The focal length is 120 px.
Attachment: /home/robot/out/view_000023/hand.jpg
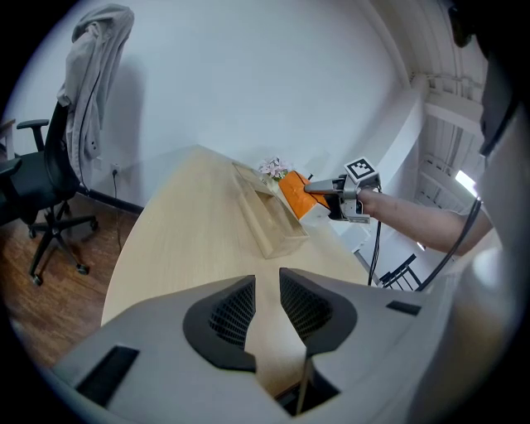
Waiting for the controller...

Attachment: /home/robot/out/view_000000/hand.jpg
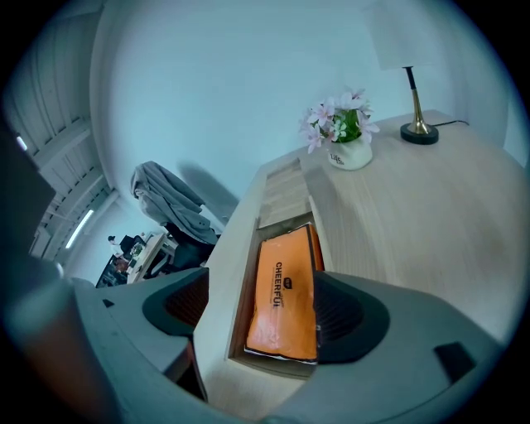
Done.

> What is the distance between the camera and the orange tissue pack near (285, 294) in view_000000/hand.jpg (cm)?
11.6cm or so.
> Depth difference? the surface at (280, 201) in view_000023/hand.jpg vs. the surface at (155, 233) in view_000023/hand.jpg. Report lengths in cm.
About 25.4cm further away.
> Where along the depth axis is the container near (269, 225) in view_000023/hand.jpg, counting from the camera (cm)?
It's 28.6cm away.
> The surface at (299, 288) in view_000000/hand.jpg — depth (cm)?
Around 11.3cm.
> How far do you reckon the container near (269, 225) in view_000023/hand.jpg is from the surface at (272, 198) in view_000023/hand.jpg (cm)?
Around 17.8cm, point to point.
